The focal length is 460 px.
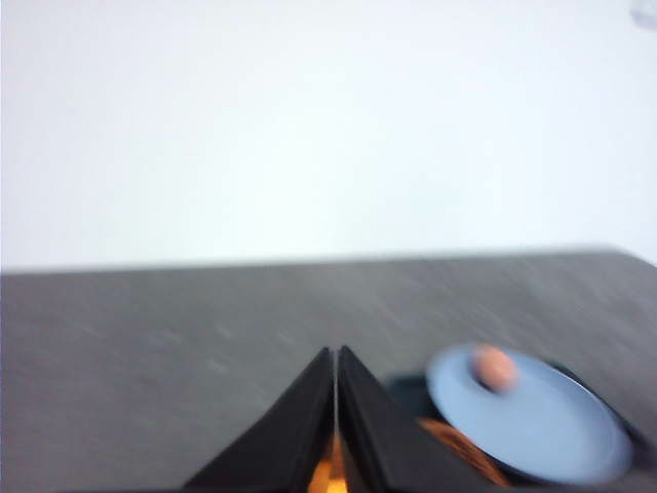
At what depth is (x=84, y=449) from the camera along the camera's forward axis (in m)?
0.432

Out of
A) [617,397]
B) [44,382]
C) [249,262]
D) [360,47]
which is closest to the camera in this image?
[44,382]

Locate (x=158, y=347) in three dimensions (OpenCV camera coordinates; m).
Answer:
(-0.225, 0.125, 0.576)

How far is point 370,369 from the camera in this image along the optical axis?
591mm

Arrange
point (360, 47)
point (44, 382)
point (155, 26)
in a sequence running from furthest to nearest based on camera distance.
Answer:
point (360, 47) > point (155, 26) > point (44, 382)

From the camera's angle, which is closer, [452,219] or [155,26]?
[155,26]

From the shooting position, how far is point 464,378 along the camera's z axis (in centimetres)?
58.7

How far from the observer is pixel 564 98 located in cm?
91.1

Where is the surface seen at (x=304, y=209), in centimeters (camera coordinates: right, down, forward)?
(-6.7, -6.6, 83.4)

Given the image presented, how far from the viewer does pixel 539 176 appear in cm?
96.6

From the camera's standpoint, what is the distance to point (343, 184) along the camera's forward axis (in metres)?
0.838

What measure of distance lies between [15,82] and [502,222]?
874mm

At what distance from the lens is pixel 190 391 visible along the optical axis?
516 millimetres

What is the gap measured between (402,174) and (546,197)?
34.8cm

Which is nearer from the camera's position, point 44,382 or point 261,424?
point 261,424

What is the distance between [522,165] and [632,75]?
0.291 metres

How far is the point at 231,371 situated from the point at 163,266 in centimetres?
29.2

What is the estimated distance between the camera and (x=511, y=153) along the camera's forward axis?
0.923 m

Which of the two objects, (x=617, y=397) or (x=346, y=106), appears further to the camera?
(x=346, y=106)

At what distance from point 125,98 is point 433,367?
56.9 centimetres

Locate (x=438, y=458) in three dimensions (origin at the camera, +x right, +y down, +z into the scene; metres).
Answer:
(0.015, 0.034, 0.074)

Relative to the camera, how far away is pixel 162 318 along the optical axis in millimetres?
634

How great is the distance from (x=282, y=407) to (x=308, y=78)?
28.23 inches
